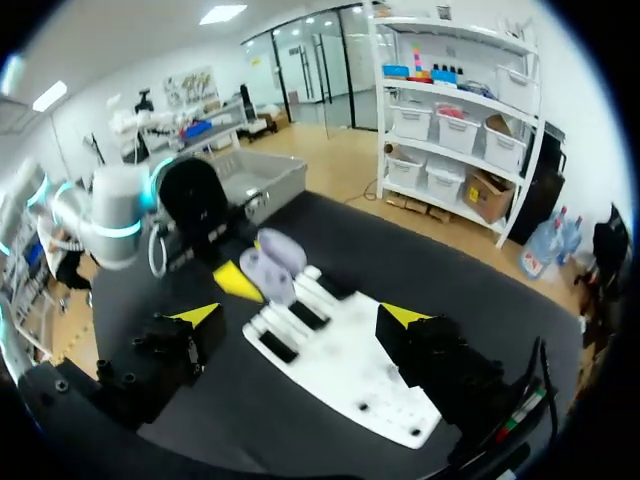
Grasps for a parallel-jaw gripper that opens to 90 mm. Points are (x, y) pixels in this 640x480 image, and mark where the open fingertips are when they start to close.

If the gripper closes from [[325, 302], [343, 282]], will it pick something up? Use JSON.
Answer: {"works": true}

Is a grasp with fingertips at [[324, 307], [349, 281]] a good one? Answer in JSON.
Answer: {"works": true}

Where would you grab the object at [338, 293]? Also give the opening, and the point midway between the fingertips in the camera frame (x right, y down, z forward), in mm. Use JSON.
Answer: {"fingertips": [[313, 279], [358, 305]], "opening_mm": 81, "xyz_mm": [40, 87, 301]}

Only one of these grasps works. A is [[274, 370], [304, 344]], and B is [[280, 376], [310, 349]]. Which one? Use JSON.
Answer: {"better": "A", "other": "slips"}

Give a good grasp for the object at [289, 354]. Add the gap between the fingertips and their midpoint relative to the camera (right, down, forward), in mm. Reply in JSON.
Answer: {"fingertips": [[268, 360], [289, 338]], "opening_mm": 42, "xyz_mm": [-38, 152, 246]}

